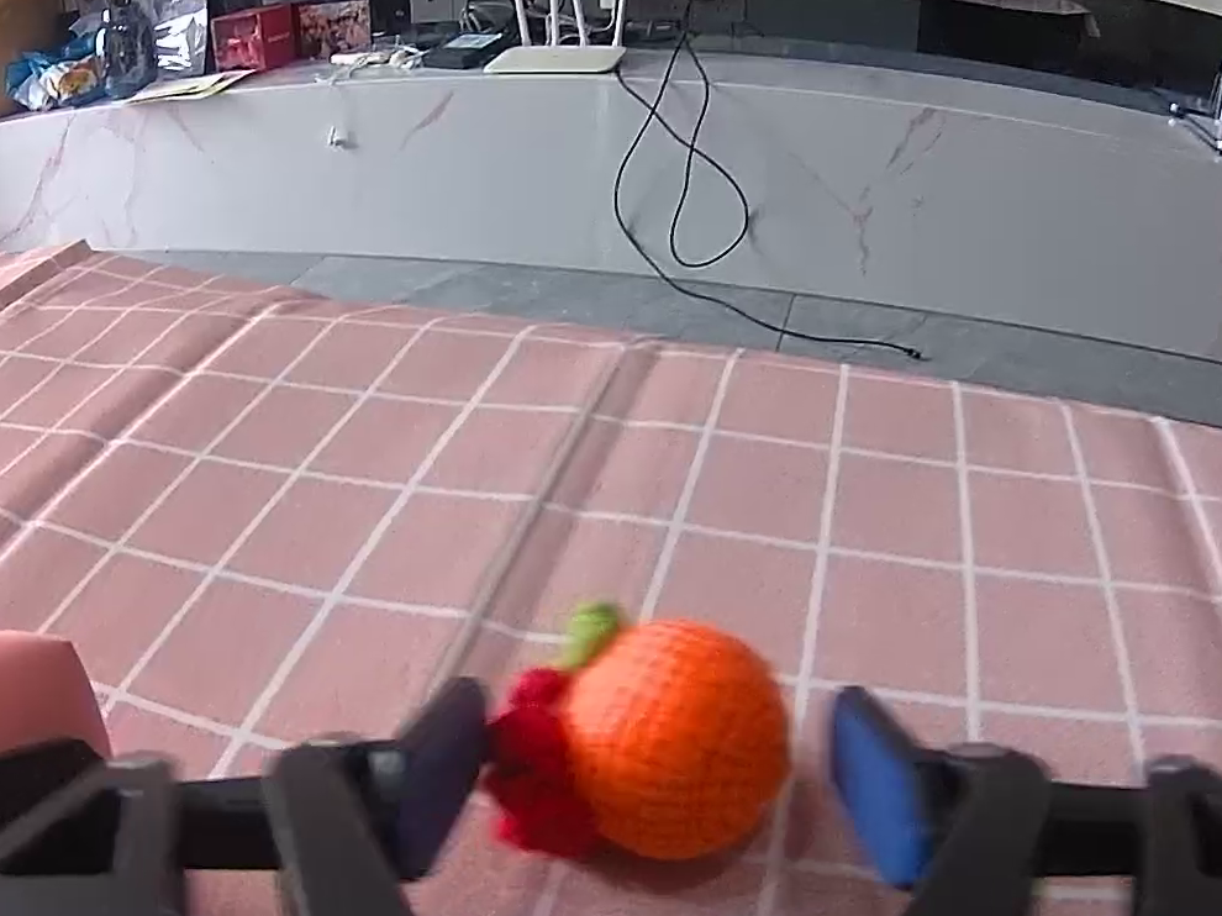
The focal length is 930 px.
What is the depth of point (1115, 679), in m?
0.194
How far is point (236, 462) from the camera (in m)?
0.267
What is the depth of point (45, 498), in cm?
25.2
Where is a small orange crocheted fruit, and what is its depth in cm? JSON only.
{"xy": [673, 720], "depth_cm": 14.4}
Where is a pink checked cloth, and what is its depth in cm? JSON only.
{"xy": [275, 507], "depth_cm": 24.9}
